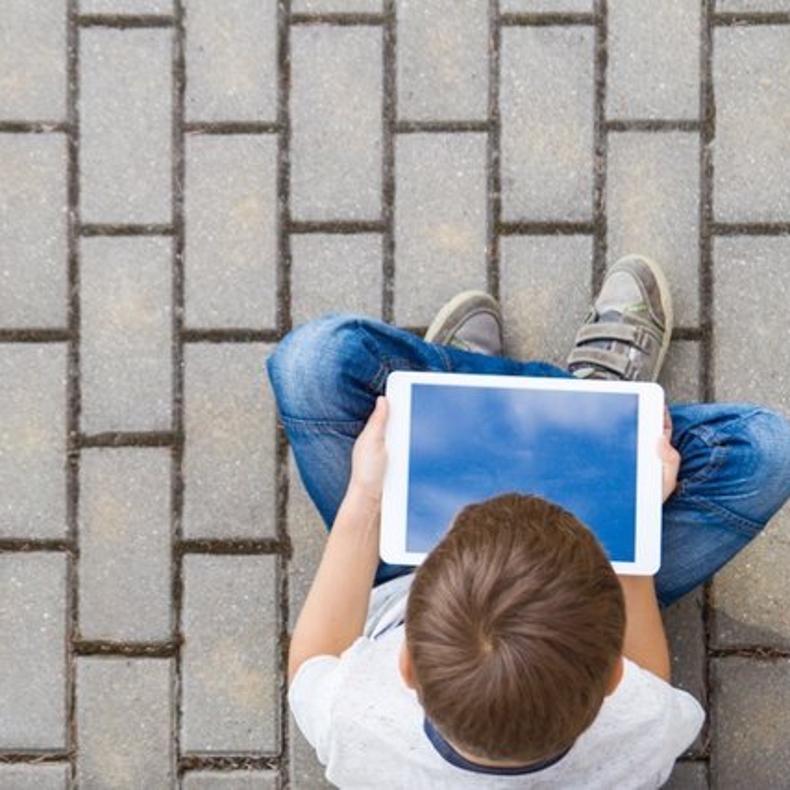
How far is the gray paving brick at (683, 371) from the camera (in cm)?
319.9
